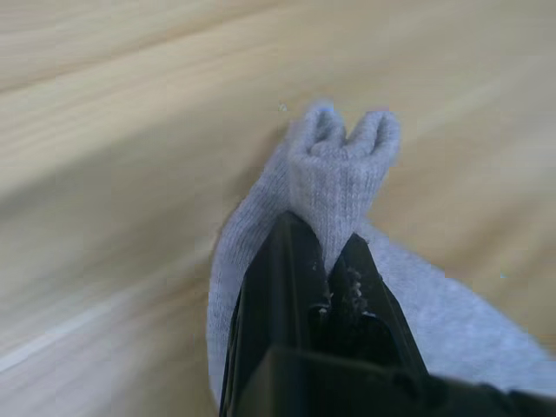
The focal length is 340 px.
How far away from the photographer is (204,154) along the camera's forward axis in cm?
12.5

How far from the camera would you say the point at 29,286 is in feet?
0.333

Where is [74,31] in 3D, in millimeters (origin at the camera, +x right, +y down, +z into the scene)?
(-78, -67, 129)

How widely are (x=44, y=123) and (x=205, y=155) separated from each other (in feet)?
0.184

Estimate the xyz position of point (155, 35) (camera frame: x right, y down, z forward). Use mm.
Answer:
(-49, -69, 136)

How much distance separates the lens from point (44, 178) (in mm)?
111

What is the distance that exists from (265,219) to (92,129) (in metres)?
0.072

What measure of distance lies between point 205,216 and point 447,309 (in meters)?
0.089

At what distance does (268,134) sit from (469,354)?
10.6 cm

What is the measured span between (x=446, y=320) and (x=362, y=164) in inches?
2.95

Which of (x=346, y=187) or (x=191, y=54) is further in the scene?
(x=191, y=54)

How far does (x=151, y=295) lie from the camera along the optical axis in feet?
0.352

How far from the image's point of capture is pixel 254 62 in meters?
0.142

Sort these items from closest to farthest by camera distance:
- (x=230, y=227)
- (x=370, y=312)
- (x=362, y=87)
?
(x=370, y=312)
(x=230, y=227)
(x=362, y=87)

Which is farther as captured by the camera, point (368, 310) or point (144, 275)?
point (144, 275)

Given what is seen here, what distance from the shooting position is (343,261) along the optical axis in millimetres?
69

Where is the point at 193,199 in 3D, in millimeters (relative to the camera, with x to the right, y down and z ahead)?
(-29, -3, 119)

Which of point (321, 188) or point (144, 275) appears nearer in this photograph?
point (321, 188)

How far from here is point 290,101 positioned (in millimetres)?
140

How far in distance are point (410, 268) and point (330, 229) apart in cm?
6.1

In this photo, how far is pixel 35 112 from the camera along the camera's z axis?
11.8cm

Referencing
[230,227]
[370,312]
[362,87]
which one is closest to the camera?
[370,312]

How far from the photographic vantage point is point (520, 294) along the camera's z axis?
140 mm
